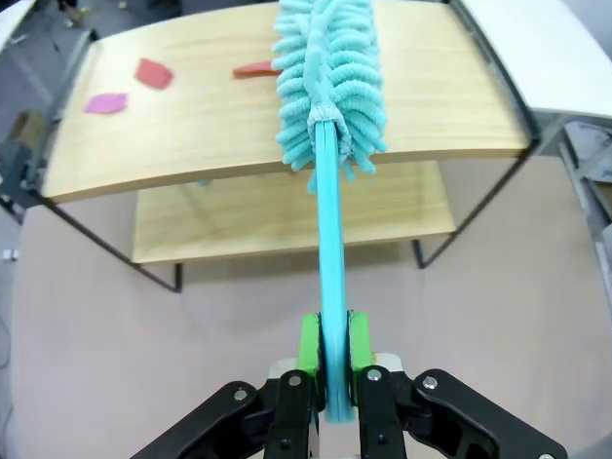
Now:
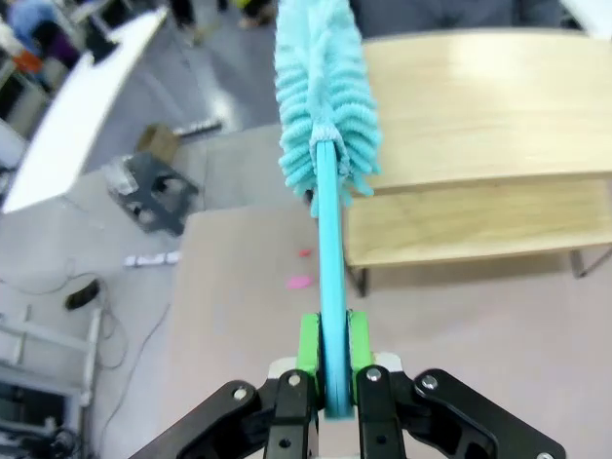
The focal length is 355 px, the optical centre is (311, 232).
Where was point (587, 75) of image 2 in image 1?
[394, 37]
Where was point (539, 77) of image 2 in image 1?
hidden
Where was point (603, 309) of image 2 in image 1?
[450, 301]
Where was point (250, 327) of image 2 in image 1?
[75, 328]
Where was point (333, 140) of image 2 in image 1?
moved
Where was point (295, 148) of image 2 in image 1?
moved
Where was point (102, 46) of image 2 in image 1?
out of view
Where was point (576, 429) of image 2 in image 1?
hidden
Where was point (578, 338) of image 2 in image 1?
[419, 334]
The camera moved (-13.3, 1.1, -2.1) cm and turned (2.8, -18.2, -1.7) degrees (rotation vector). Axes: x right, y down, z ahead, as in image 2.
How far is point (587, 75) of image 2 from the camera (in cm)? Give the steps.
In image 1: (394, 37)
Lens distortion: too large to triangulate
Estimated depth ≈ 26.7 cm
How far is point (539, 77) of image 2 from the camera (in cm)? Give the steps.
In image 1: hidden, so can't triangulate
Estimated depth ≈ 28.3 cm
